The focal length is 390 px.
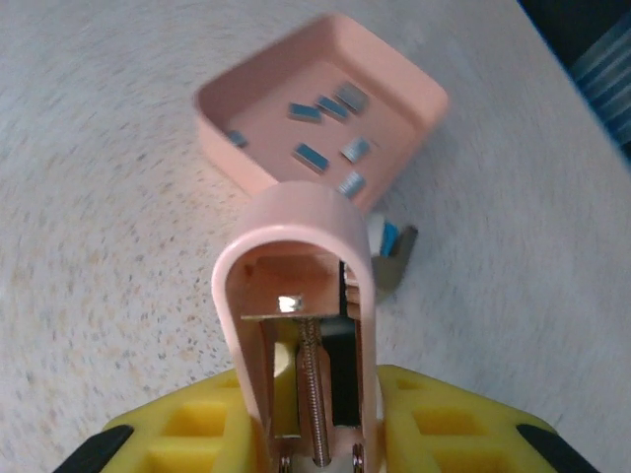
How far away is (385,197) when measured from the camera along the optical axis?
0.30 m

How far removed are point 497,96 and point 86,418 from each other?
1.512 feet

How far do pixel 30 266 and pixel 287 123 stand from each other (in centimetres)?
19.6

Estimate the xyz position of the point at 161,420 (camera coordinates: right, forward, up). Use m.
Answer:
(-0.026, 0.065, -0.031)

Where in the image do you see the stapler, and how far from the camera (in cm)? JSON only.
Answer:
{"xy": [296, 286], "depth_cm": 6.2}

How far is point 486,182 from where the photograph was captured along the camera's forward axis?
349mm

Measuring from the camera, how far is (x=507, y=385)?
26.0 centimetres

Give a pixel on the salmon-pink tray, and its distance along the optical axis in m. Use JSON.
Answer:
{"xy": [419, 106], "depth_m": 0.336}

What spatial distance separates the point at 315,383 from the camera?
0.232 ft

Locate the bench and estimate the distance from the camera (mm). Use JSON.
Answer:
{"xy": [99, 197], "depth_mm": 233}

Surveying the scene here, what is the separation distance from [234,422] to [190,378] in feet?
0.51

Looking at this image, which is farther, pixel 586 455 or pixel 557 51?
pixel 557 51

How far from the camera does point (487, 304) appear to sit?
0.29m

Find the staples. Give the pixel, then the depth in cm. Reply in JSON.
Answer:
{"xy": [331, 107], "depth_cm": 32.2}

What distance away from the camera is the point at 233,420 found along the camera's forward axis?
6.5 cm

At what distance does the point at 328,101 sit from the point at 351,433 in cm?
29.2

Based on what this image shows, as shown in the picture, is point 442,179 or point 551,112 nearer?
point 442,179

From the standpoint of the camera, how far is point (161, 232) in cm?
23.6

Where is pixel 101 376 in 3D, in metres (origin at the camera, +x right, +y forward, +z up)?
(-0.108, 0.192, -0.069)

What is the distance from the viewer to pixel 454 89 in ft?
1.32

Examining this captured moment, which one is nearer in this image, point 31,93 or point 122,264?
point 122,264
